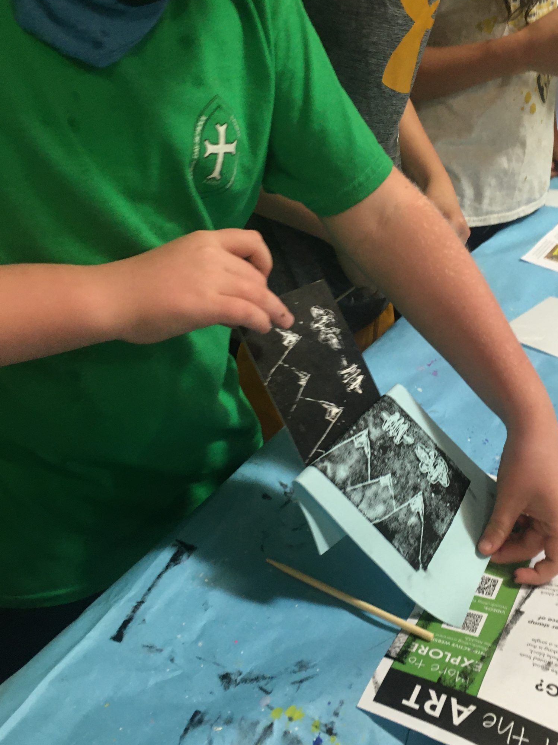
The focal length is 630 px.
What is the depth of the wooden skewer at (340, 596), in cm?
47.9
